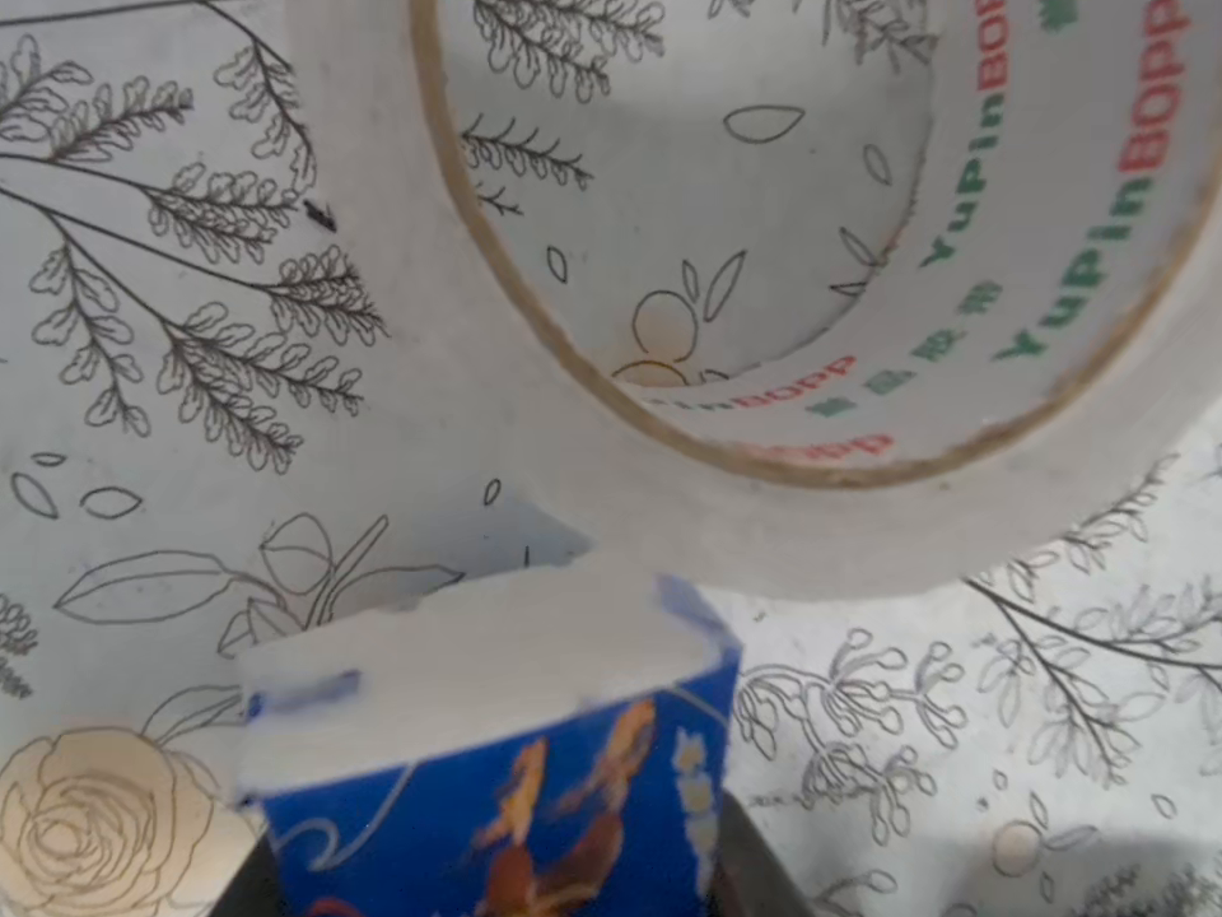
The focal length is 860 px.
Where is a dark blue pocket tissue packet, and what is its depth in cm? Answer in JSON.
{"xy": [488, 767], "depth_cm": 7.0}
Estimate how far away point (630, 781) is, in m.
0.073
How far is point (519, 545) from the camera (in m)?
0.117
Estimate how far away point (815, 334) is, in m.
0.121
